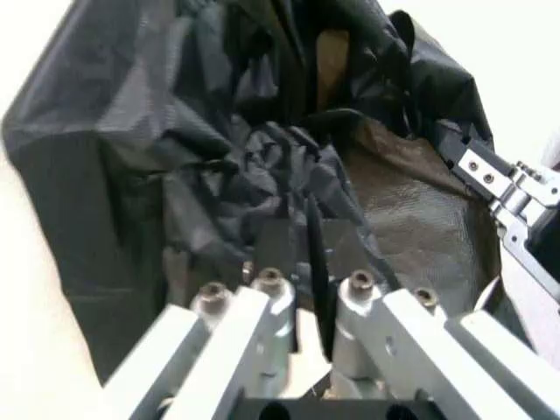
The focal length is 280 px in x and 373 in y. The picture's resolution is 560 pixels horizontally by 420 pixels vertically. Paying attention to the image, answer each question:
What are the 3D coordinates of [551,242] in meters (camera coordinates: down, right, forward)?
(0.013, 0.159, 0.162)

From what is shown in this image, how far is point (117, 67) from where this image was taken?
0.199m

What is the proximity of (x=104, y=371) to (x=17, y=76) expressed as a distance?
0.716 ft

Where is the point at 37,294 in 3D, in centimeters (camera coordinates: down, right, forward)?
(5.6, -21.9, 25.8)

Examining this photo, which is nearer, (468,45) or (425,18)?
(425,18)

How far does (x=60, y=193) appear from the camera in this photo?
21.9 centimetres

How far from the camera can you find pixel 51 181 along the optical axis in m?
0.216

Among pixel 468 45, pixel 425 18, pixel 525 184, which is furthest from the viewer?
pixel 468 45

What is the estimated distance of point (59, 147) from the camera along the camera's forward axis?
0.207 metres

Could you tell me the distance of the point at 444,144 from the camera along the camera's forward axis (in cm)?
19.5

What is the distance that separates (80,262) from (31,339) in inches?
3.59

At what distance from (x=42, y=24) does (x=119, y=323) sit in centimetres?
19.0

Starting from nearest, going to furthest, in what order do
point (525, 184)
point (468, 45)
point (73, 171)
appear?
point (525, 184), point (73, 171), point (468, 45)

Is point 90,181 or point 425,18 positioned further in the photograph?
point 425,18

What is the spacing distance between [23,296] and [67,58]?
167 mm

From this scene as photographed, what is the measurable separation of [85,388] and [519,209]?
42.3cm

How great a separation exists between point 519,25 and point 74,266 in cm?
84.2

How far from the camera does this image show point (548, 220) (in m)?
0.162

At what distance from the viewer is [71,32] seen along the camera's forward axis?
19.5cm

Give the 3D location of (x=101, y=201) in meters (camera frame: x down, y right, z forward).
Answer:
(-0.007, -0.136, 0.220)

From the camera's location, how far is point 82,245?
0.774ft

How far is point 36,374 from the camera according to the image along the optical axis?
281 millimetres
